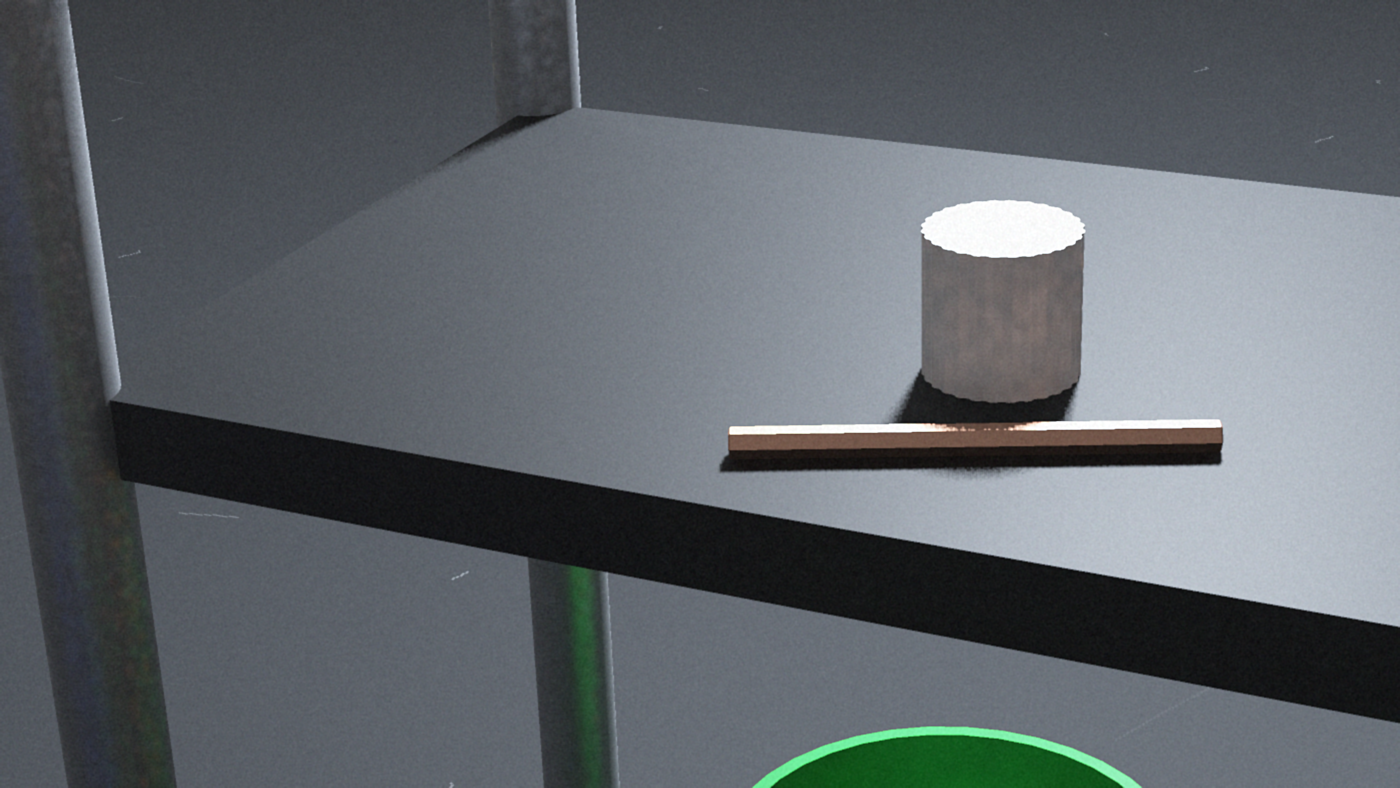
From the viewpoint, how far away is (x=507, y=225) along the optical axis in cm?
49.5

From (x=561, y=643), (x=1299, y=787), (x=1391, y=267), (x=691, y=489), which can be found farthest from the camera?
(x=1299, y=787)

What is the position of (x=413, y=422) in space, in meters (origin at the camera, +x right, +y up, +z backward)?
(-0.046, -0.005, -0.412)

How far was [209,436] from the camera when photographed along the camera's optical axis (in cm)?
41.9

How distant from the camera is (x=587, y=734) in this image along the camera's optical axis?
2.044ft

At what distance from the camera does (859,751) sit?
54.7 centimetres

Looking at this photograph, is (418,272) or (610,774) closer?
(418,272)

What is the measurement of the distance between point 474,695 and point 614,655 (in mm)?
46

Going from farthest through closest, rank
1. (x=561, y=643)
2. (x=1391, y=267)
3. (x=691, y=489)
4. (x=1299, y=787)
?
(x=1299, y=787) > (x=561, y=643) > (x=1391, y=267) > (x=691, y=489)

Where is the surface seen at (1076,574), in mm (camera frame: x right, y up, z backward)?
(53, -25, -359)

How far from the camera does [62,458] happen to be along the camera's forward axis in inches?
16.67

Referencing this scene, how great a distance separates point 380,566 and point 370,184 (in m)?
0.39

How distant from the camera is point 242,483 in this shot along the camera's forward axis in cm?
42.0

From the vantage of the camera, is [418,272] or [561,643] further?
[561,643]

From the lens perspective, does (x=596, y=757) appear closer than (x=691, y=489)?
No

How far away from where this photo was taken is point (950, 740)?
0.55 metres

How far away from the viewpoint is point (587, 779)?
0.63 metres

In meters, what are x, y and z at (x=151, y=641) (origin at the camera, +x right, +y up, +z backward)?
(-0.096, -0.043, -0.447)

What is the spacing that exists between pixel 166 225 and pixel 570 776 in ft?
1.94

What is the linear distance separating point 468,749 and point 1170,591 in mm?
412

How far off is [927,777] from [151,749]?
18.0cm

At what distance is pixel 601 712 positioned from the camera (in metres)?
0.62

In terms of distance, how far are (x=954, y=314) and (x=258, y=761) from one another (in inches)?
15.15
